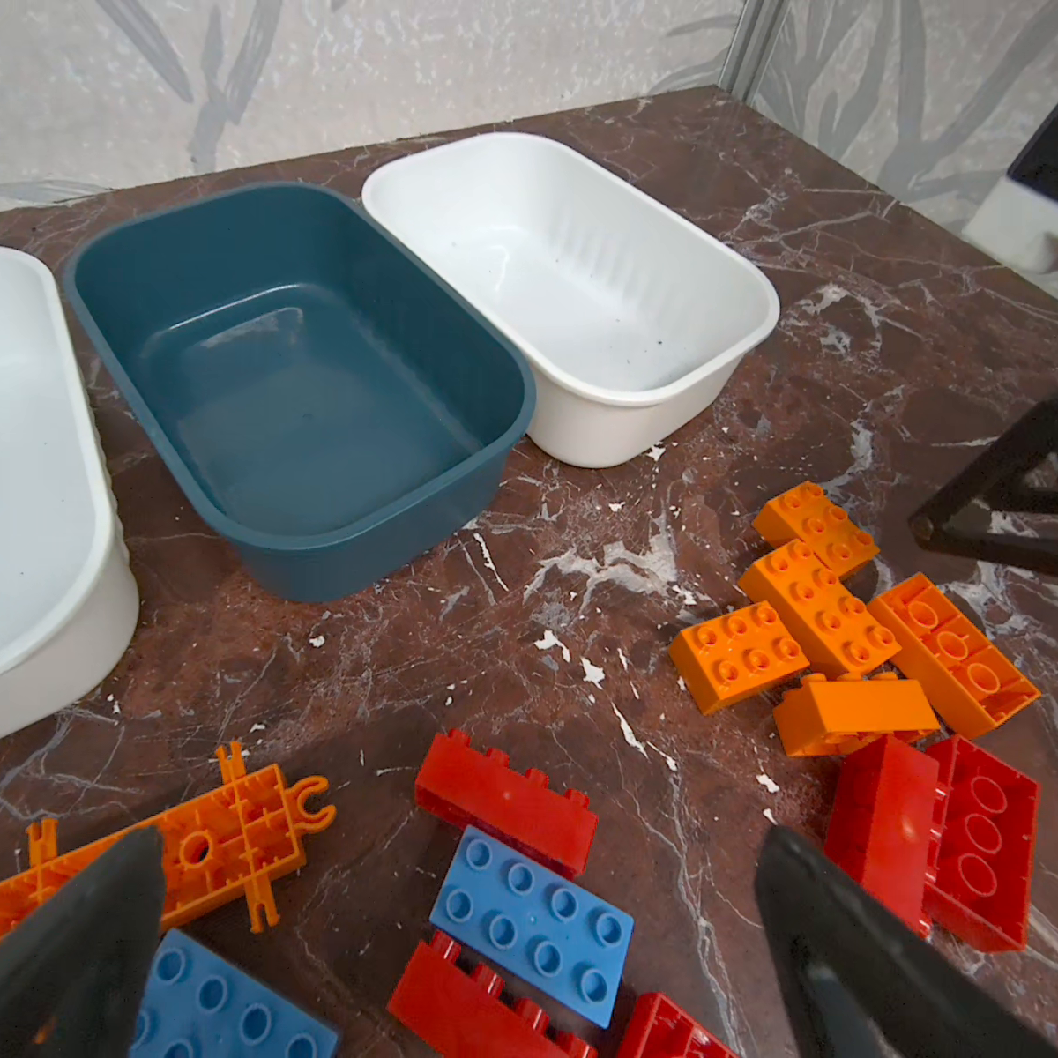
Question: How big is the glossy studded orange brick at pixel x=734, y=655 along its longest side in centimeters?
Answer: That's around 5.2 cm.

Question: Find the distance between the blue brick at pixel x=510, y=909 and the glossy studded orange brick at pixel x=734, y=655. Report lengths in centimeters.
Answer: I'd say 13.9 cm.

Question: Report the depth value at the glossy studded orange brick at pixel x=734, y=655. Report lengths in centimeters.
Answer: Estimated at 26.3 cm.

